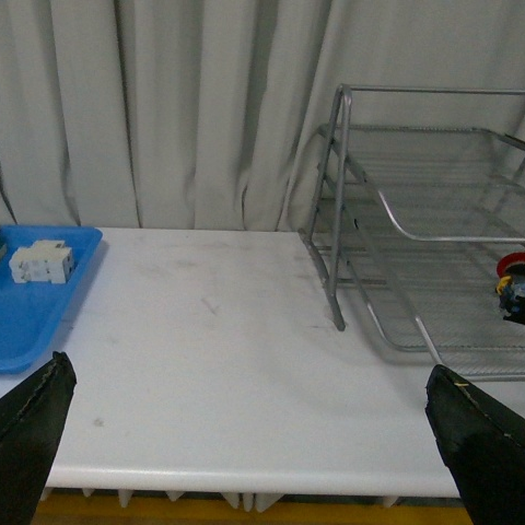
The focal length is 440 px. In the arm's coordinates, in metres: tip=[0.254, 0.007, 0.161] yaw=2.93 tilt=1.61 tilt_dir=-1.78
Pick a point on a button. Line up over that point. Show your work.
Button: pixel (522, 291)
Where the gripper would land: below the image
Offset right in the image ≈ 0.282 m
Offset up in the image ≈ 0.256 m
Image right, in the arm's axes = (cos(yaw), sin(yaw)) = (cos(2.93), sin(2.93)) = (-0.978, 0.210)
Image up, in the arm's axes = (-sin(yaw), cos(yaw)) = (-0.210, -0.978)
Move = offset right × image right + offset up × image up = 0.282 × (-0.978, 0.210) + 0.256 × (-0.210, -0.978) = (-0.330, -0.191) m
New position = tip + move = (0.254, 0.007) + (-0.330, -0.191) = (-0.076, -0.184) m
Length of the move = √((-0.330)² + (-0.191)²) = 0.381 m
Lined up before the move (within 0.02 m)? 0.381 ≥ 0.02, so no
